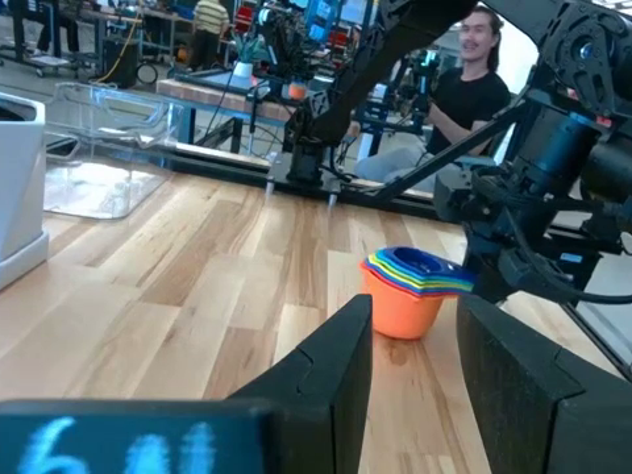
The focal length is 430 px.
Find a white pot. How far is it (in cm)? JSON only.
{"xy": [1, 237], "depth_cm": 33.2}
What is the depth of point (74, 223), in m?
0.470
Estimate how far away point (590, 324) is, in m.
0.539
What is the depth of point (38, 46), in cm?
395.5
